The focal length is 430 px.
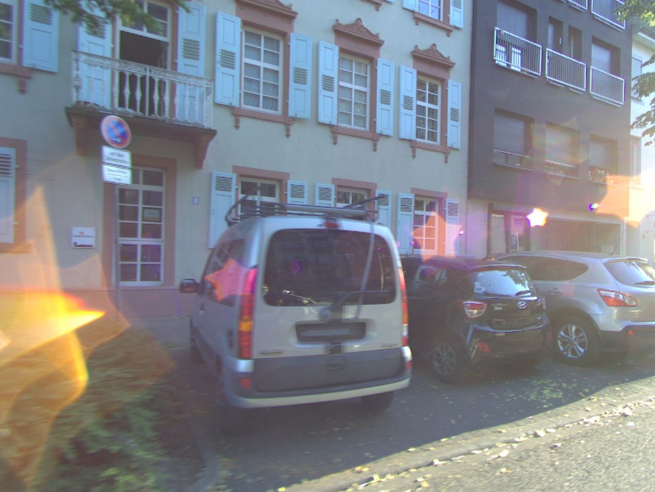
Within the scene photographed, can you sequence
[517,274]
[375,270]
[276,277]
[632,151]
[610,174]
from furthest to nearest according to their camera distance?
[632,151], [610,174], [517,274], [375,270], [276,277]

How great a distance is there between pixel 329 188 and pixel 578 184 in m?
10.2

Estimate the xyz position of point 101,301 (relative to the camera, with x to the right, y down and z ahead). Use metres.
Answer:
(-4.36, 1.03, 8.74)

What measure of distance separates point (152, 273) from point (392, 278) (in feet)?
23.6

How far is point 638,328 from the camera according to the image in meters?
5.50

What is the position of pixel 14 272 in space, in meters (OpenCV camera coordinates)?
(-5.58, 0.45, 8.18)

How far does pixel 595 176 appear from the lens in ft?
51.7

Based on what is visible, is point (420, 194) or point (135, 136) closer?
point (135, 136)

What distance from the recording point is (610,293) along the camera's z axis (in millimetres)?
5537

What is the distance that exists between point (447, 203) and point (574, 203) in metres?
6.01

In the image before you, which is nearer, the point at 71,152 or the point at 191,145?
the point at 71,152

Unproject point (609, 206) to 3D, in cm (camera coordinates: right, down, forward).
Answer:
(1095, -146, 1615)

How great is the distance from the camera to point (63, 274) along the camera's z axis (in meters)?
8.53

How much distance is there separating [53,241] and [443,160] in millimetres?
9765

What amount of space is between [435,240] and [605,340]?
7392 mm

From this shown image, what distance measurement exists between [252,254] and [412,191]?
9.40 metres

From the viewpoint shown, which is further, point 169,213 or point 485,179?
point 485,179

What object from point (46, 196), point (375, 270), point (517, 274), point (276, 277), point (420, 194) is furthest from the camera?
point (420, 194)

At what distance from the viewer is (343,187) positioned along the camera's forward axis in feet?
37.4

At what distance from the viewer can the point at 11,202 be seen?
814 centimetres

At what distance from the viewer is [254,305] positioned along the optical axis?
3.25m

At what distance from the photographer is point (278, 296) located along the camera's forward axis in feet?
11.0

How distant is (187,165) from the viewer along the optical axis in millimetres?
9456
